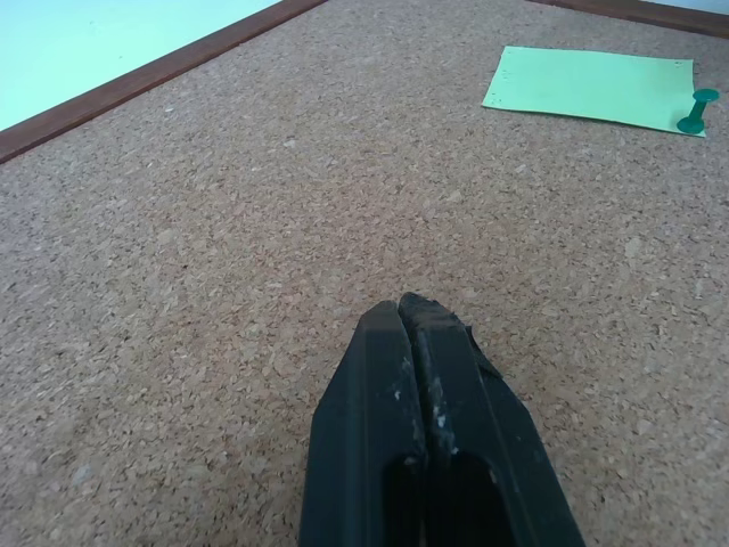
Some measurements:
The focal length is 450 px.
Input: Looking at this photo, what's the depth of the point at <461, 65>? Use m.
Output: The depth is 0.184 m.
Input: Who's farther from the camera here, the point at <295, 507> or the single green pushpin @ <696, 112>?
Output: The single green pushpin @ <696, 112> is the more distant one.
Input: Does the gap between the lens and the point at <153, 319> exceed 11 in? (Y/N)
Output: N
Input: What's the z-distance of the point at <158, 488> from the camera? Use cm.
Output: It's roughly 8.7 cm from the lens.
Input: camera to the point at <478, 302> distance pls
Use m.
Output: About 0.110 m.
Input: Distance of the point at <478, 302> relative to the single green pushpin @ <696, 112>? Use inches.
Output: roughly 4.1 in
